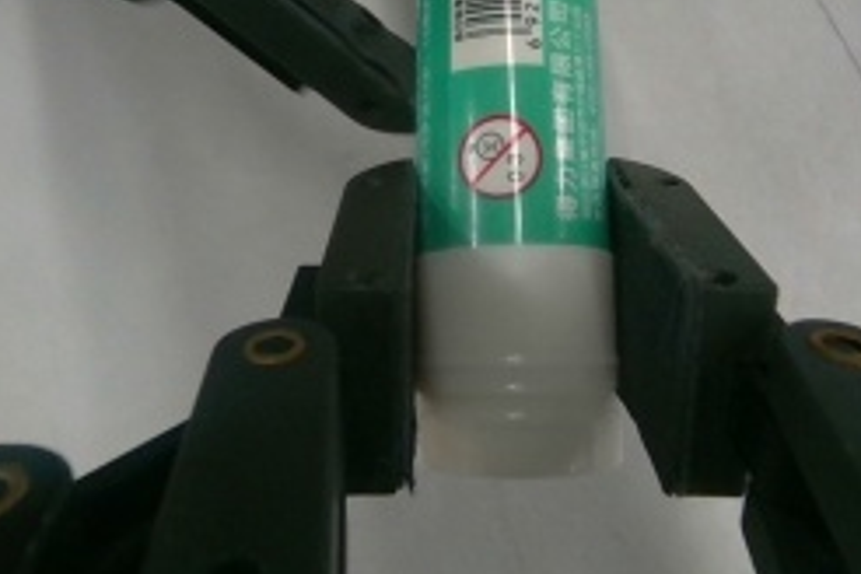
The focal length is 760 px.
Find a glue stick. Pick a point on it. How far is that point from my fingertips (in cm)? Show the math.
Where the fingertips would meet: pixel (503, 225), depth ≈ 11.2 cm
Glue stick: pixel (519, 418), depth ≈ 7.4 cm
Ahead = object depth - fingertip depth = 7.4 - 11.2 = -3.8 cm
Right of the fingertips ≈ -0.1 cm
Down from the fingertips ≈ 1.7 cm
Straight-line distance = √(ahead² + right² + down²) = √((-3.8)² + (-0.1)² + 1.7²) = 4.2 cm
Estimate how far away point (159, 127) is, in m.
0.180
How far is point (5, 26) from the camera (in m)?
0.202
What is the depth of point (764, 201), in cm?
14.2
